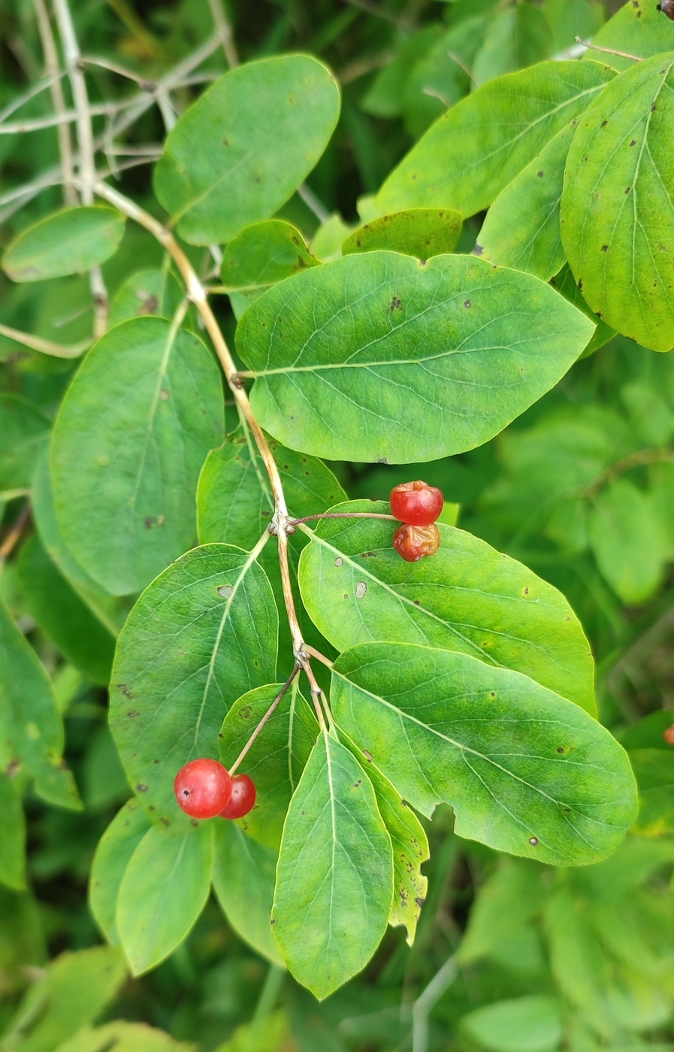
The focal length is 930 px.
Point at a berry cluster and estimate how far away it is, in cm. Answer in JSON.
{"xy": [416, 519], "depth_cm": 13.1}
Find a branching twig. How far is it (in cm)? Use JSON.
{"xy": [241, 403], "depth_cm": 15.2}
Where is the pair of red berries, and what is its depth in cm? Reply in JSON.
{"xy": [213, 790], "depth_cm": 12.6}
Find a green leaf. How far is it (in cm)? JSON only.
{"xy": [404, 356], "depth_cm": 13.2}
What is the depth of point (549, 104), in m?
0.144
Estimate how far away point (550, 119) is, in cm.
14.4
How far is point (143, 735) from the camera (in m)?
0.141
